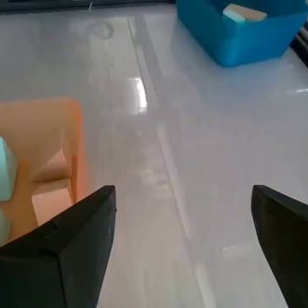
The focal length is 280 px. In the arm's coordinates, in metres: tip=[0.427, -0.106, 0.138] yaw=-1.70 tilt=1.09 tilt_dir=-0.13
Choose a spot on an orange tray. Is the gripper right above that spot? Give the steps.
Orange tray: at (75, 128)
Going straight down, the gripper lands at: (165, 295)
Error right in the image ≈ -0.079 m
Error up in the image ≈ 0.122 m
Image right, in the arm's axes = (cos(yaw), sin(yaw)) = (cos(-1.70), sin(-1.70)) = (-0.129, -0.992)
Image up, in the arm's axes = (-sin(yaw), cos(yaw)) = (0.992, -0.129)
Move = error right × image right + error up × image up = -0.079 × (-0.129, -0.992) + 0.122 × (0.992, -0.129) = (0.131, 0.063) m
Target = tip + move = (0.427, -0.106) + (0.131, 0.063) = (0.558, -0.043) m
Distance to move = √(0.131² + 0.063²) = 0.145 m
Lined up (within 0.02 m)? 0.145 ≥ 0.02, so no
